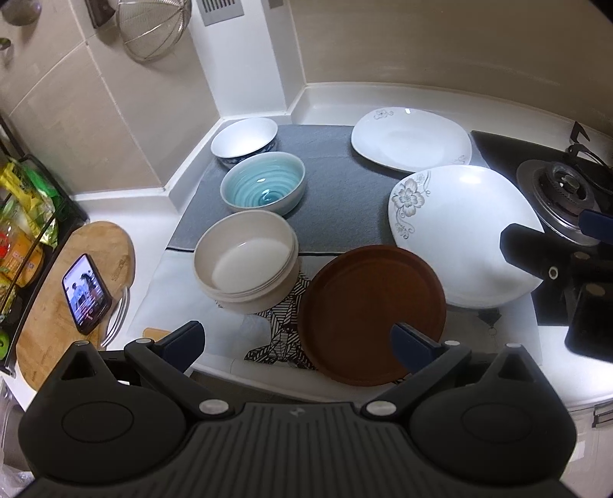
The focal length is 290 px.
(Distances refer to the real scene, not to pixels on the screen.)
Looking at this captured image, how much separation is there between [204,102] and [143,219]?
0.25 meters

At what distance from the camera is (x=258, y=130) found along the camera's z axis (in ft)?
1.53

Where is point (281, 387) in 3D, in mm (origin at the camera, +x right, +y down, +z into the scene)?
(-19, 130, 256)

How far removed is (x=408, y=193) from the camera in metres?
0.35

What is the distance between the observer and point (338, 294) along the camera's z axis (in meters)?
0.30

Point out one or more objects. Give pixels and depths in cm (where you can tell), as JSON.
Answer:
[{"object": "grey mat", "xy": [337, 192], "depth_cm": 40.7}, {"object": "round wooden board", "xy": [49, 325]}, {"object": "phone", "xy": [87, 294], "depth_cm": 36.3}, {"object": "brown plate", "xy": [371, 314], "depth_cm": 27.5}, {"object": "blue-rimmed bowl", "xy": [245, 140], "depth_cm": 47.0}]

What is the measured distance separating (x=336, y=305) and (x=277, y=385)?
0.10 meters

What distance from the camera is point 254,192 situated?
42.0 cm

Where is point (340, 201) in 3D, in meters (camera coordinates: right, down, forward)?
(0.055, -0.075, 0.395)

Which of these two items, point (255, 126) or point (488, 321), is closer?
point (488, 321)

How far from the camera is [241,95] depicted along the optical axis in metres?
0.47

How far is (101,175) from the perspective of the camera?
16.04 inches

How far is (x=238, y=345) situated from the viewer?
0.29 m

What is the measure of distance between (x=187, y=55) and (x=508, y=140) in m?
0.64

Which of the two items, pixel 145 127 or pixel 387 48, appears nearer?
pixel 145 127

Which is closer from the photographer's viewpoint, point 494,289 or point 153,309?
point 494,289

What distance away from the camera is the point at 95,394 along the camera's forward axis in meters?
0.05

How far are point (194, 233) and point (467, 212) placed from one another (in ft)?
1.27
